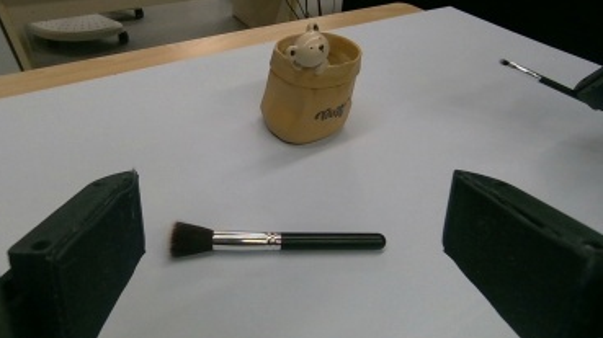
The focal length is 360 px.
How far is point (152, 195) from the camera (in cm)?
27.7
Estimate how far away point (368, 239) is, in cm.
24.4
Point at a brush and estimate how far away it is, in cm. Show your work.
Position in the image: (195, 239)
Edge pixels: (172, 240), (384, 240)
Size in the image = 384 − 172 = 212 px
Real size ≈ 14.4 cm
Depth = focal length × real size / size in the image = 360 × 14.4 / 212 = 24.5 cm
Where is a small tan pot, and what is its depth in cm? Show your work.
Position in the image: (306, 102)
Edge pixels: (268, 78), (350, 98)
Size in the image = √((350 − 268)² + (98 − 78)²) = 84 px
Real size ≈ 7.5 cm
Depth = focal length × real size / size in the image = 360 × 7.5 / 84 = 32.1 cm
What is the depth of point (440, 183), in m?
0.30
